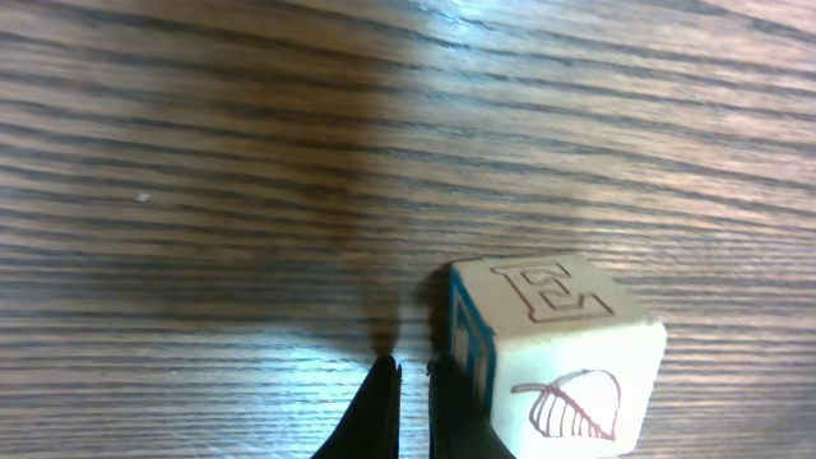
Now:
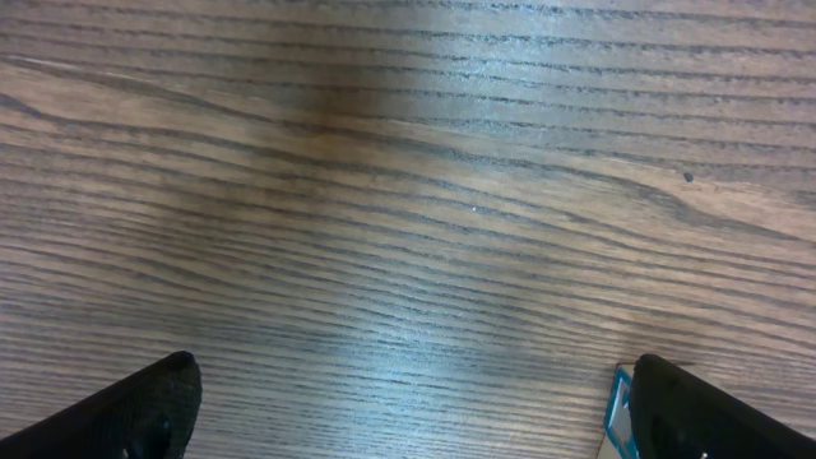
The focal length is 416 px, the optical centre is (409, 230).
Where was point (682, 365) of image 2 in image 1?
[556, 254]
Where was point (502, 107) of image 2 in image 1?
out of view
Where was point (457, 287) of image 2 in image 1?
[115, 144]
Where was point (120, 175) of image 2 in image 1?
out of view
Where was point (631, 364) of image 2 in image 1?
[474, 260]
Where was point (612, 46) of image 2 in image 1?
out of view
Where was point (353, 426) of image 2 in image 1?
[24, 413]
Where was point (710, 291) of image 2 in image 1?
[587, 121]
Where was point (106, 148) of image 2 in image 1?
out of view
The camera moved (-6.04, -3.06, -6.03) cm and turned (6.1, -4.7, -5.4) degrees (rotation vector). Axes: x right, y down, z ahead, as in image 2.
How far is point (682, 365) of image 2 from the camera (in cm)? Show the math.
Match in image 1: (556, 254)
Lens distortion: small
With the camera's turn undone = (556, 254) rotated by (-6.1, 4.7, 5.4) degrees = (593, 317)
Disparity in x = 593 - 682 = -89 px
Pixels from centre = 593 - 409 = 184 px
Depth = (focal length * move right - pixels from centre * move ahead) / disparity = (416 * (-6.04) - 184 * (-6.03)) / (-89) = (-2512.64 - (-1109.52)) / (-89) = -1403.12 / (-89) = 15.8 cm
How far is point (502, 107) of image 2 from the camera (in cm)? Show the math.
Match in image 1: out of view, so can't triangulate
Depth by eye: about 12.2 cm
